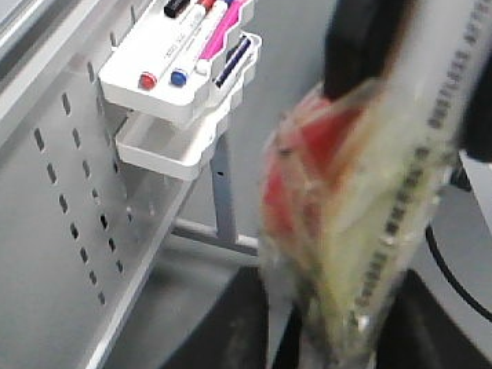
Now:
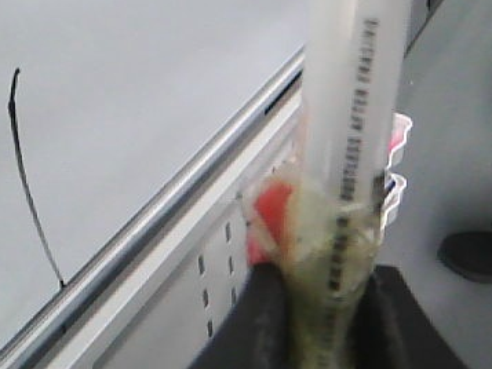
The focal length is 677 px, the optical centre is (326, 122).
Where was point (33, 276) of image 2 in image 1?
out of view
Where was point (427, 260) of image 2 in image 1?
hidden
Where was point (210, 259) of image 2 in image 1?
[48, 133]
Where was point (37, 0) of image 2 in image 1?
out of view
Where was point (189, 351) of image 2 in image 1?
[42, 230]
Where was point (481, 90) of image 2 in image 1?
out of view
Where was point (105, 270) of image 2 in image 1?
out of view
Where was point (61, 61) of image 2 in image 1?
out of view
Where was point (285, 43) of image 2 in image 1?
out of view
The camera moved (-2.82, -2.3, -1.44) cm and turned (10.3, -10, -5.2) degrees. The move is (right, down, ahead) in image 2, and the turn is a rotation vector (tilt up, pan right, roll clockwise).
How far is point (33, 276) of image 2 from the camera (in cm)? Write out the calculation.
In image 1: out of view, so can't triangulate
Depth by eye ≈ 36.8 cm
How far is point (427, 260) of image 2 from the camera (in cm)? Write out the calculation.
In image 1: hidden, so can't triangulate
Depth by eye ≈ 150.3 cm
